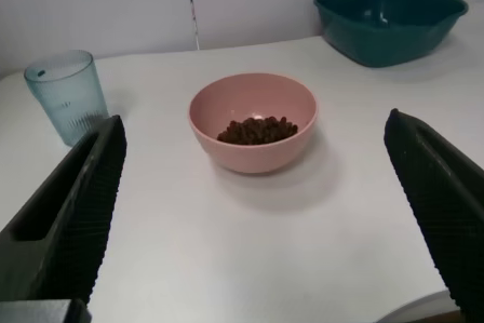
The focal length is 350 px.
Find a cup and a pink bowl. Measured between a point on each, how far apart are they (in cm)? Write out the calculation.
Cup: at (63, 81), depth ≈ 40.9 cm
Pink bowl: at (252, 95), depth ≈ 46.0 cm
Gap across the image ≈ 22.6 cm
Depth gap = 46.0 - 40.9 = 5.1 cm
Distance = √(gap across the image² + depth gap²) = √(22.6² + 5.1²) = 23.2 cm
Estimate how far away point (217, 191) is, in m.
0.393
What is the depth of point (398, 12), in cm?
64.9
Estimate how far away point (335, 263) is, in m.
0.315
